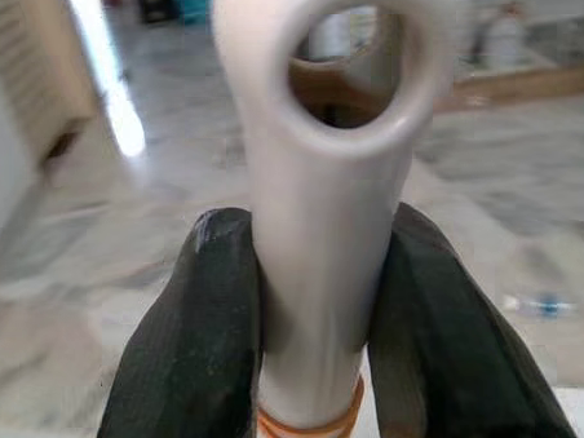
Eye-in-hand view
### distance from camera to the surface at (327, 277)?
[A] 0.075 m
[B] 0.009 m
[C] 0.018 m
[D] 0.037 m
A

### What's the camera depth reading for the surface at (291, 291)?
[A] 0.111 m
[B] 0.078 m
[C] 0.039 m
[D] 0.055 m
B

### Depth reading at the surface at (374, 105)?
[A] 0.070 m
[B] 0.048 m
A

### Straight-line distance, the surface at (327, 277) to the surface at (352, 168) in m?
0.019 m

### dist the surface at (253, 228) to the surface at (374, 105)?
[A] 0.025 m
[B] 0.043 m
A

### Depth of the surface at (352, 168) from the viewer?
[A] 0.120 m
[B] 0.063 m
B

